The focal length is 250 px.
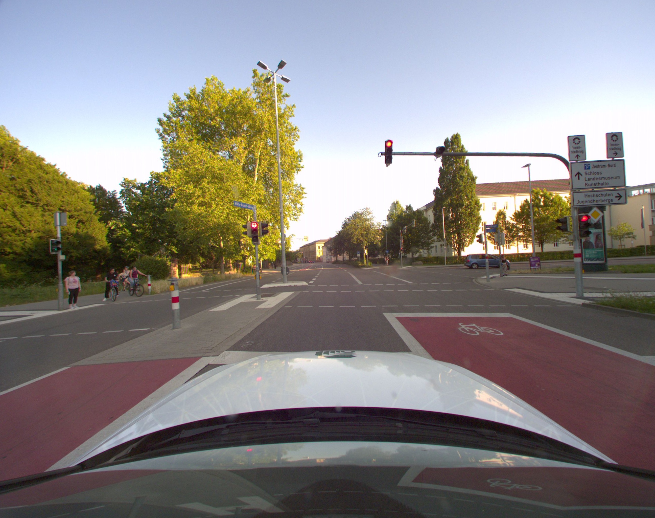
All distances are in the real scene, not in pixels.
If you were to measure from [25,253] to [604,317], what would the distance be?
40814 millimetres

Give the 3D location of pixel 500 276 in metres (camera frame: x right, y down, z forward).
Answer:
(12.42, 1.36, 18.05)

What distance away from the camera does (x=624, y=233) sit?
40517 mm

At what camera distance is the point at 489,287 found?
1261cm

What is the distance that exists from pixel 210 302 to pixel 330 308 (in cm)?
575

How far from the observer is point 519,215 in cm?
4152

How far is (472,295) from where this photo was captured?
1006 cm

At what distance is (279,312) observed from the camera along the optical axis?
23.7 feet

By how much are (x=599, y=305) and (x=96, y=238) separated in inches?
1613

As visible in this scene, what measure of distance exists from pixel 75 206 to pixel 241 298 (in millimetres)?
30941

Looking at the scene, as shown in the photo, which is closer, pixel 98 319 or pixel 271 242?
pixel 98 319

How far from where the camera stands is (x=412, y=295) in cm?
1031

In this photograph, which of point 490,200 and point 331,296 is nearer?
point 331,296

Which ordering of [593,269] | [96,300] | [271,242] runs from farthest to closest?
[271,242], [593,269], [96,300]

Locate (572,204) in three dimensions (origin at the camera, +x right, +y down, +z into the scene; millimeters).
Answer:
(8660, -1883, 8835)

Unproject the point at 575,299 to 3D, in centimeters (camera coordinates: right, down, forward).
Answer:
(856, 144, 862)

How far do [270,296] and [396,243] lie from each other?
36.8m

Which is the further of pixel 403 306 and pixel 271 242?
pixel 271 242

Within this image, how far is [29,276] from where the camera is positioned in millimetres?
25112

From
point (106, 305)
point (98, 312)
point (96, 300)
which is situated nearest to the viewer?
point (98, 312)

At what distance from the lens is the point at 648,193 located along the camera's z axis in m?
45.0

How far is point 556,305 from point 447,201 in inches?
1427

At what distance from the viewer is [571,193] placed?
8.83 meters
